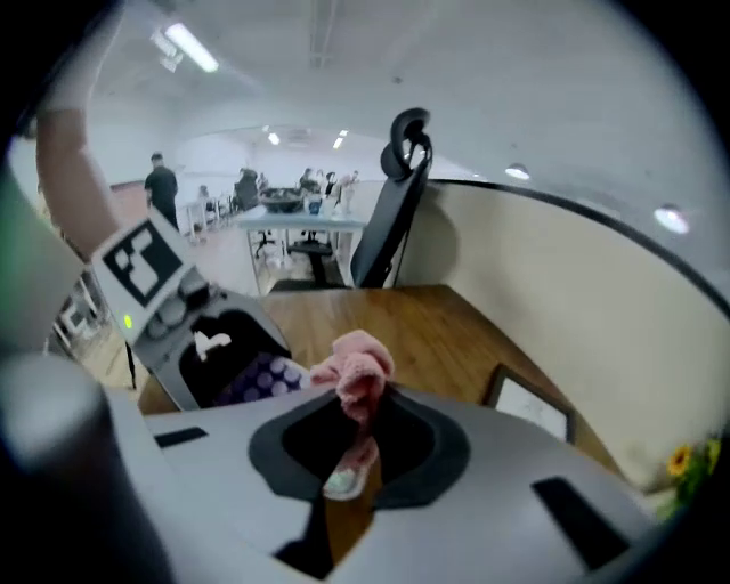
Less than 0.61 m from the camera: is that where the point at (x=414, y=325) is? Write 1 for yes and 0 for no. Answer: 1
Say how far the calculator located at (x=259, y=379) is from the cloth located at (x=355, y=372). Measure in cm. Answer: My estimate is 13 cm.
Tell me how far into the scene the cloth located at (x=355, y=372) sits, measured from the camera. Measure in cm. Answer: About 8 cm.
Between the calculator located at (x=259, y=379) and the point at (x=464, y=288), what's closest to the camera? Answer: The calculator located at (x=259, y=379) is closer.
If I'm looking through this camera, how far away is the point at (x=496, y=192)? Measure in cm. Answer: Approximately 28 cm.
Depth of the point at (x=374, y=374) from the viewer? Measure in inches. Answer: About 3 in.
